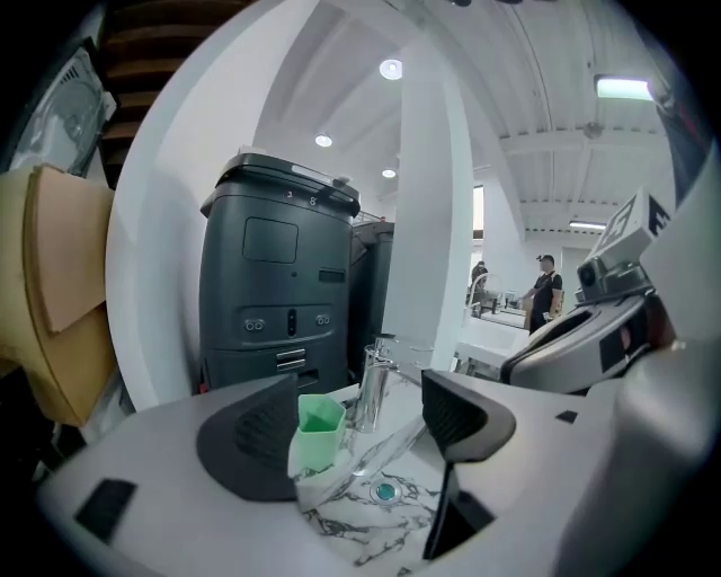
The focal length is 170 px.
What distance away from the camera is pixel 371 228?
92.4 centimetres

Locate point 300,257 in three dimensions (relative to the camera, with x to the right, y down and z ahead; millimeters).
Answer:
(-189, -100, 509)

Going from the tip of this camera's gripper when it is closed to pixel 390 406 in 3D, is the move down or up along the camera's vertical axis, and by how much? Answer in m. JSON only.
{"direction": "down", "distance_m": 0.185}

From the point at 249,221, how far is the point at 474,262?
19.497 feet

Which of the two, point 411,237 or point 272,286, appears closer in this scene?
point 272,286

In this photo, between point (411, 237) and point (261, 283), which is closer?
point (261, 283)

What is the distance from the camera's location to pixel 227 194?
1.211 ft

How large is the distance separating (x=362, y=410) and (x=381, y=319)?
0.711 meters

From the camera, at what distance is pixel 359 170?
5.277 m

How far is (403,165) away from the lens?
1.950ft

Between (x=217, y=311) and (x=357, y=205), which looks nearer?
(x=217, y=311)

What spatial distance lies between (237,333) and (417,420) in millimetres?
504

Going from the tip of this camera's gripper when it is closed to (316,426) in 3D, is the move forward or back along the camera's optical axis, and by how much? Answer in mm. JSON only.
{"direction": "forward", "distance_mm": 89}

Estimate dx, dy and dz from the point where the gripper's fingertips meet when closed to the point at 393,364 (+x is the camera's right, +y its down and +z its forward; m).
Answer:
(0.037, 0.049, 0.108)

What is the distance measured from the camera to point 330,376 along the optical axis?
2.148 ft

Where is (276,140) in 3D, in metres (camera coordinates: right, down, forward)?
(-2.290, -4.059, 3.452)

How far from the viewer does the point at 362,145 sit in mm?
4358

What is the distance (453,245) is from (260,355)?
0.676m

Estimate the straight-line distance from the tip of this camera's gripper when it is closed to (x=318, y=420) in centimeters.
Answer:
17.2

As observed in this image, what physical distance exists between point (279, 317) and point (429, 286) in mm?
475

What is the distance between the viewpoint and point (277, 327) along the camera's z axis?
0.489 meters

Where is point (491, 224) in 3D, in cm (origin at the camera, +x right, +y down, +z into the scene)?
(398.3, -197.3, 425.3)

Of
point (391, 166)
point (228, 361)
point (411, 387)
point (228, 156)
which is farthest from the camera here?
point (391, 166)

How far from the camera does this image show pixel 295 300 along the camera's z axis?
0.518 m

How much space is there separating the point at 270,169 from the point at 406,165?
1.663ft

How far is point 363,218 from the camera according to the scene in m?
6.312

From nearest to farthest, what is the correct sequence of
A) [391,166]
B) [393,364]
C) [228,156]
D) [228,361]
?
1. [393,364]
2. [228,361]
3. [228,156]
4. [391,166]
